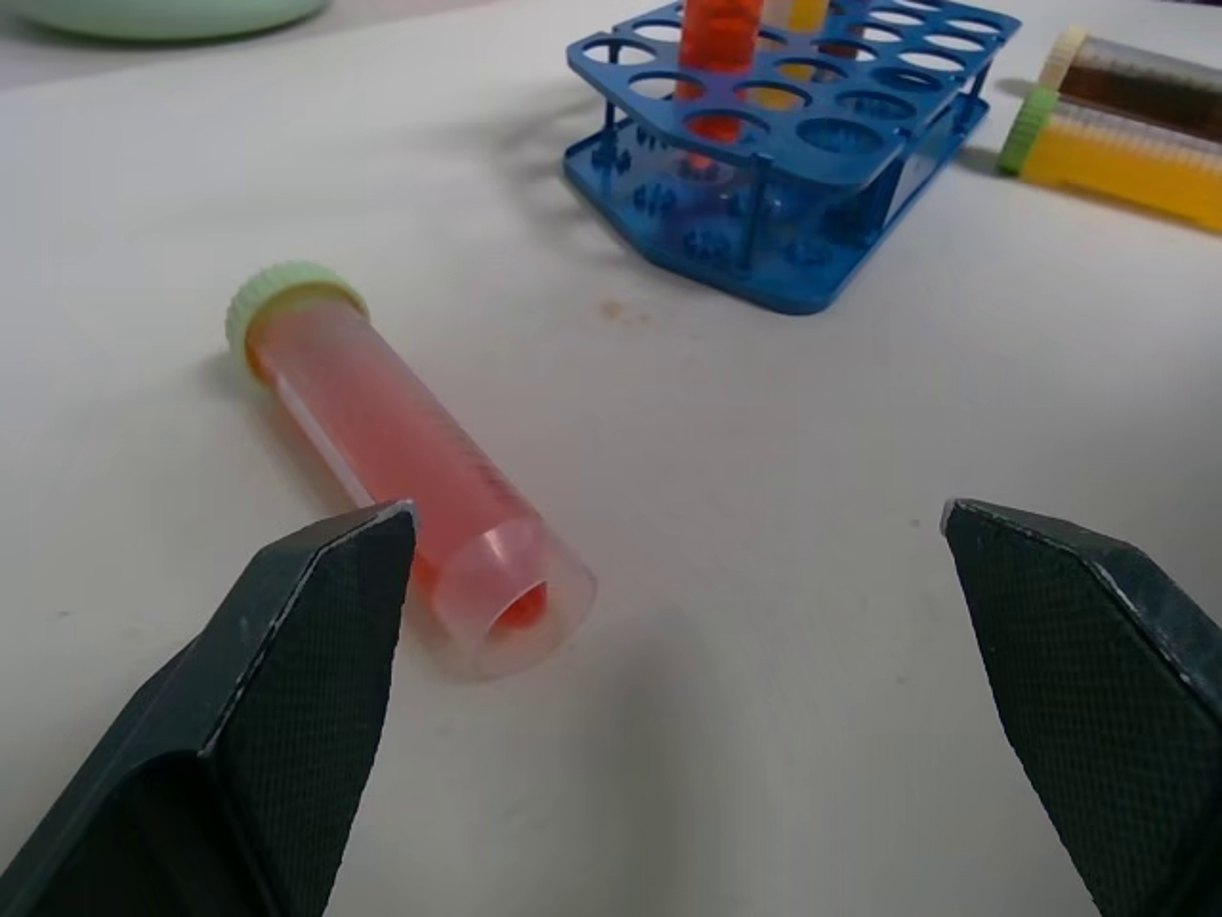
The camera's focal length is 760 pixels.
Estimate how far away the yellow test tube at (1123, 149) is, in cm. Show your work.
Actual size ≈ 3.1 cm
Edge pixels: (1109, 196), (1133, 121)
Size in the image = √((1133 - 1109)² + (196 - 121)²) = 79 px
Distance = focal length × actual size / size in the image = 760 × 3.1 / 79 = 29.8 cm
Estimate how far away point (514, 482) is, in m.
0.178
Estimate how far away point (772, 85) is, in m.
0.268
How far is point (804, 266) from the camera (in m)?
0.255
